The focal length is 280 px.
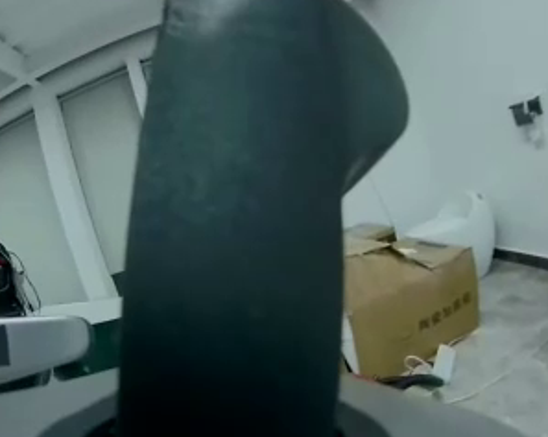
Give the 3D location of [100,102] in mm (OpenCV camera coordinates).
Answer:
(-1551, -1081, 2115)

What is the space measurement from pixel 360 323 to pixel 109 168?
2.27m

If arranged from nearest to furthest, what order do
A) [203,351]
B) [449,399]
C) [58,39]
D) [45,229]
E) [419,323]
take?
[203,351] < [449,399] < [419,323] < [58,39] < [45,229]

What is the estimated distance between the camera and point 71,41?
5.641ft

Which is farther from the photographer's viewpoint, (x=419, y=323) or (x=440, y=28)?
(x=440, y=28)

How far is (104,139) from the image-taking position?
84.53 inches

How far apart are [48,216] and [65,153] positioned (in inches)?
23.96

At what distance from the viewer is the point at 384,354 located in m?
1.22

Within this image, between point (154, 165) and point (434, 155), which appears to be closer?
point (154, 165)

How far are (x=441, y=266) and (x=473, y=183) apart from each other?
1144mm

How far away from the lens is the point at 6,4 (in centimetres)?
109.8

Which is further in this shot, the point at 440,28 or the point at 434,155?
the point at 434,155

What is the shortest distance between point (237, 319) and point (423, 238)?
1.98 m

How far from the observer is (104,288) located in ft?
6.90

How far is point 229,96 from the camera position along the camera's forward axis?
5.0cm

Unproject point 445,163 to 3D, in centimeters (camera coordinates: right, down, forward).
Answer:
(143.8, -44.9, 218.9)

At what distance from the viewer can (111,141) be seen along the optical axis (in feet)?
7.08

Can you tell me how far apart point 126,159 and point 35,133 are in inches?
39.27

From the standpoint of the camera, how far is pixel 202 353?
0.05m

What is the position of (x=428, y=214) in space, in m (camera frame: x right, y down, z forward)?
(1.360, -0.030, 2.359)

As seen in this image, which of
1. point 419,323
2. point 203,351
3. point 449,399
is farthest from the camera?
point 419,323

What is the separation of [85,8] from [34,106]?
1040 millimetres

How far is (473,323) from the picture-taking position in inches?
52.61
